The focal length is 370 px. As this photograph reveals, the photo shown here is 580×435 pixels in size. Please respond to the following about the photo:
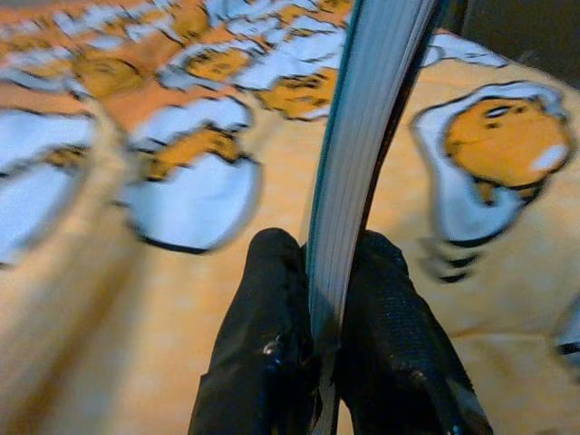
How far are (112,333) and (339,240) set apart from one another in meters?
0.225

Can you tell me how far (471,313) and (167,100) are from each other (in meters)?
0.425

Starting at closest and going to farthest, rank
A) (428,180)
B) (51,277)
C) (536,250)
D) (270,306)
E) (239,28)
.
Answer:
(270,306) < (51,277) < (536,250) < (428,180) < (239,28)

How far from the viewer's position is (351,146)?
0.195ft

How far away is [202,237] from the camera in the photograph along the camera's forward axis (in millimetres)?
291

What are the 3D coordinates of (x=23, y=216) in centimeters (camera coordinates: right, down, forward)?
(-19.5, 0.1, 26.8)

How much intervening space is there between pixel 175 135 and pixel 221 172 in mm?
100

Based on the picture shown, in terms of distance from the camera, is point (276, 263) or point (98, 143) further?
point (98, 143)

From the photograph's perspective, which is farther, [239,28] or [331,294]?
[239,28]

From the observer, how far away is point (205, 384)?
0.198 feet

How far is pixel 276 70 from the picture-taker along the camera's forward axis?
20.13 inches

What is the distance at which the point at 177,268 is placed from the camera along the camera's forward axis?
0.888 feet

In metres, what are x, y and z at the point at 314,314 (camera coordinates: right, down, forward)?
(0.004, 0.019, 0.070)

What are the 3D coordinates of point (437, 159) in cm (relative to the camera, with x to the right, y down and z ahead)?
(13.1, -5.0, 33.0)

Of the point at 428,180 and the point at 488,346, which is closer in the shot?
the point at 488,346

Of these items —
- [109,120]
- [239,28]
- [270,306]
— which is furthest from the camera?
[239,28]

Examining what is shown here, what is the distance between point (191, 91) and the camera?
1.641 feet

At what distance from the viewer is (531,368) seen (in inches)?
9.48

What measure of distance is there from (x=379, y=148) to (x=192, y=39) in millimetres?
722

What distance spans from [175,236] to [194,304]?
2.64 inches

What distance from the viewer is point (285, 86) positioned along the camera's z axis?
0.472 m

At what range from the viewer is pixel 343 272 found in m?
0.067

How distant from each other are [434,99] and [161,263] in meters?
0.327
